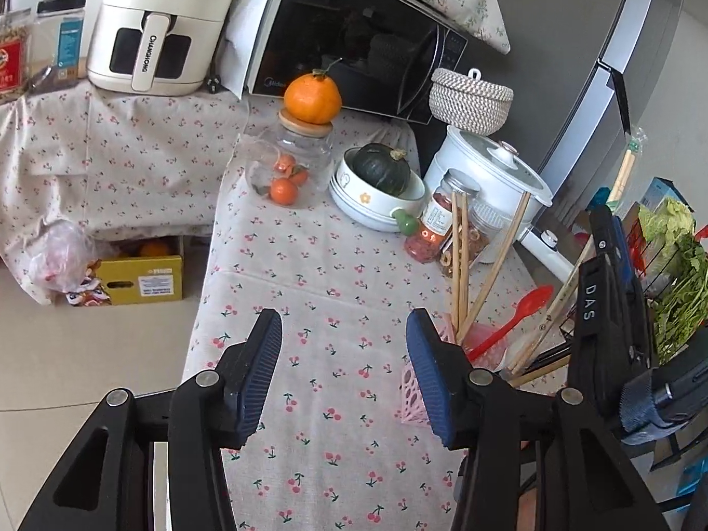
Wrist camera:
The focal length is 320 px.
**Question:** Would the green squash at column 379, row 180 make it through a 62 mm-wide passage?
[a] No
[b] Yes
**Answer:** [a]

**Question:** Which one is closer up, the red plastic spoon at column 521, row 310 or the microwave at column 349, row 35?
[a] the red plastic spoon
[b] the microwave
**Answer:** [a]

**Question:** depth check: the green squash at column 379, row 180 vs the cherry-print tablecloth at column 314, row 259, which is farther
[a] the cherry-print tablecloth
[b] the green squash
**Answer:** [b]

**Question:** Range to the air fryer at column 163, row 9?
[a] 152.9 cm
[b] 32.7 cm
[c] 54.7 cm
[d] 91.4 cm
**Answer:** [b]

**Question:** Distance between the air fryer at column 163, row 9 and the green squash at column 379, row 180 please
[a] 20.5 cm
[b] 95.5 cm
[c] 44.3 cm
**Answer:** [c]

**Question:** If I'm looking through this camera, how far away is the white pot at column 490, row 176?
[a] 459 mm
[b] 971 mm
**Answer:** [a]

